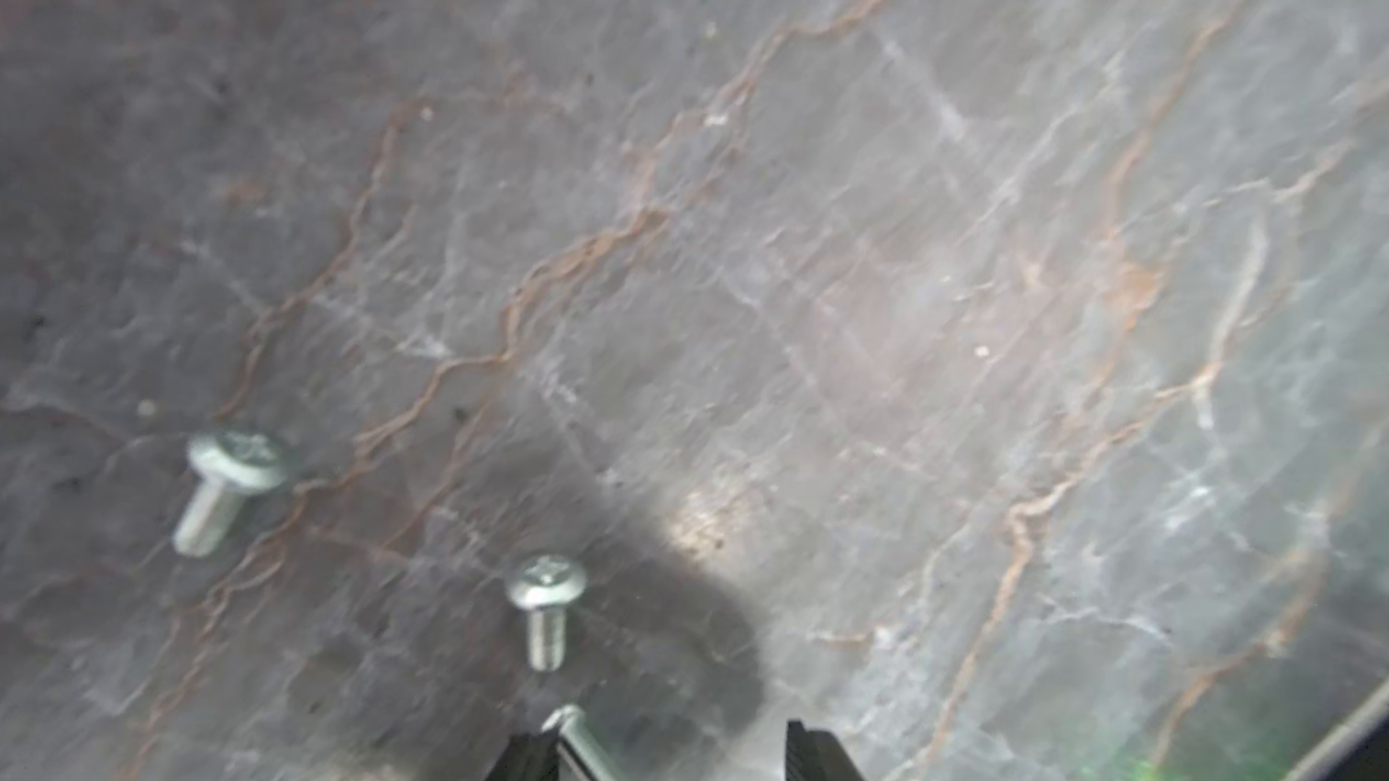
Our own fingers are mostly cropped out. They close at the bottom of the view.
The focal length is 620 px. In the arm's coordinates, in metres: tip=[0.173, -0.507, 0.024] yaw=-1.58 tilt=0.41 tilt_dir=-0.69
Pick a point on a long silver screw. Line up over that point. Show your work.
Long silver screw: pixel (600, 773)
Going straight down, the gripper lands at: (646, 735)
Error right in the picture ≈ -0.008 m
Error up in the picture ≈ -0.005 m
Picture right, in the arm's axes = (cos(yaw), sin(yaw)) = (cos(-1.58), sin(-1.58)) = (-0.009, -1.000)
Picture up, in the arm's axes = (-sin(yaw), cos(yaw)) = (1.000, -0.009)
Move = error right * picture right + error up * picture up = -0.008 * (-0.009, -1.000) + (-0.005) * (1.000, -0.009) = (-0.005, 0.008) m
New position = tip + move = (0.173, -0.507) + (-0.005, 0.008) = (0.168, -0.499) m
Distance to move = sqrt((-0.005)^2 + 0.008^2) = 0.009 m
Lined up to begin with (within 0.02 m)? 0.009 < 0.02, so yes
